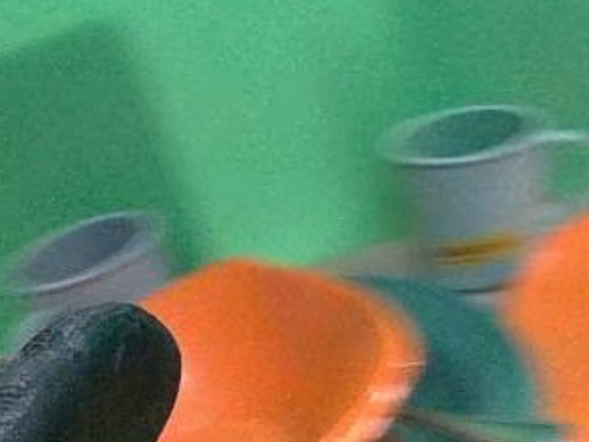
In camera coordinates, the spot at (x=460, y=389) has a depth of 320 mm.
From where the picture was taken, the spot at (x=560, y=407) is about 316 mm away.
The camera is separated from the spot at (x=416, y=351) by 360 mm.
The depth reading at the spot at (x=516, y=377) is 301 mm.
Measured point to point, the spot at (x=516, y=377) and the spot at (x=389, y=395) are 62 mm apart.
